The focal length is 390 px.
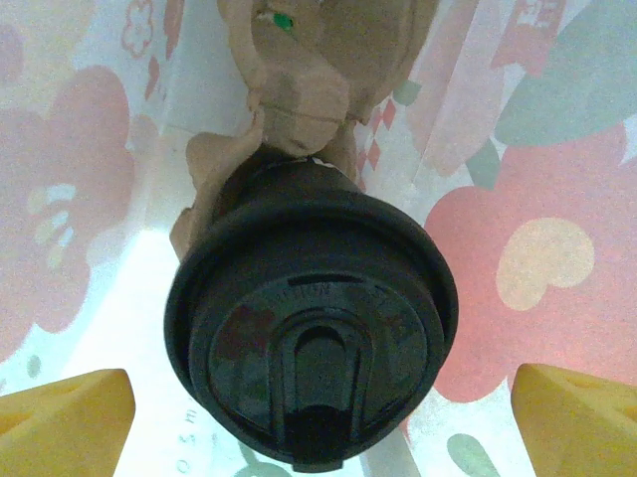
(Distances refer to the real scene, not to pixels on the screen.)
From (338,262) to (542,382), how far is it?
0.05 meters

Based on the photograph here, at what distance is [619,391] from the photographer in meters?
0.07

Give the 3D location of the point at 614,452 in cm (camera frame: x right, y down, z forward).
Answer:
(4.9, 3.5, 6.4)

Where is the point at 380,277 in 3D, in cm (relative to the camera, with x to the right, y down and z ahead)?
(1.3, 0.8, 8.3)

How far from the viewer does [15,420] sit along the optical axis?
0.07 m

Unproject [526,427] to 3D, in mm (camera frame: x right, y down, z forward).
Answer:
(48, 44, 90)

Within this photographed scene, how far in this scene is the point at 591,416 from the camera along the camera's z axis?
0.07 metres

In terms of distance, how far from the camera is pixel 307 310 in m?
0.09

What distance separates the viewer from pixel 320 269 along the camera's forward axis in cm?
8.2

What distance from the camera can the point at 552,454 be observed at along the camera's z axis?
80 mm

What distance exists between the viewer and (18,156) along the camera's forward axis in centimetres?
19.1

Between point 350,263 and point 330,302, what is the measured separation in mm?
10

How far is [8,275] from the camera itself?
0.708 feet

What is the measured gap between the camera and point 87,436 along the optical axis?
7.7 centimetres
